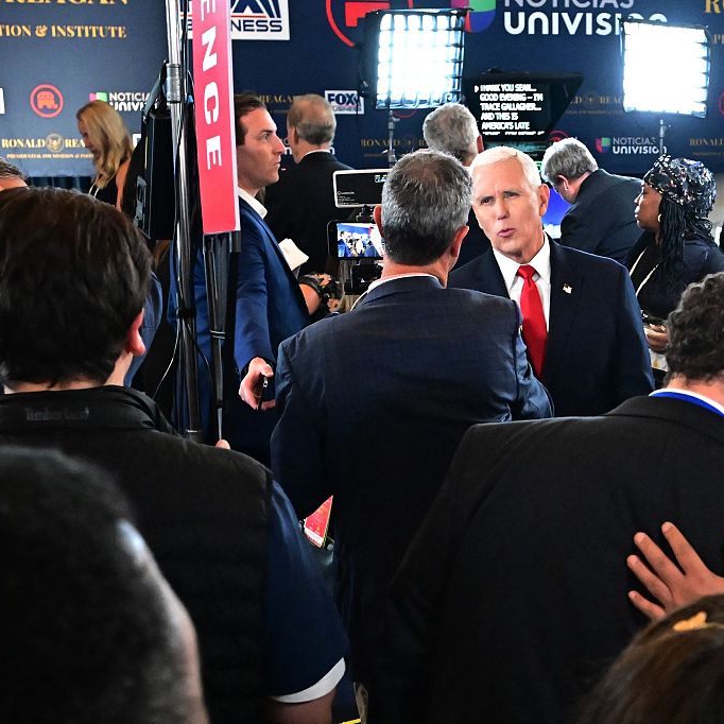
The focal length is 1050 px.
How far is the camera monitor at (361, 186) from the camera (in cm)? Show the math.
Edges: (332, 182), (387, 179)
Real size ≈ 19.3 cm
Apparent size = sqrt((387 - 332)^2 + (182 - 179)^2) = 55 px
Depth = focal length * real size / apparent size = 1050 * 19.3 / 55 = 368.5 cm
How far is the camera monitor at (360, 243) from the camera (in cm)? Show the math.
Edges: (336, 244), (382, 244)
Real size ≈ 16.1 cm
Apparent size = 382 - 336 = 46 px
Depth = focal length * real size / apparent size = 1050 * 16.1 / 46 = 367.5 cm
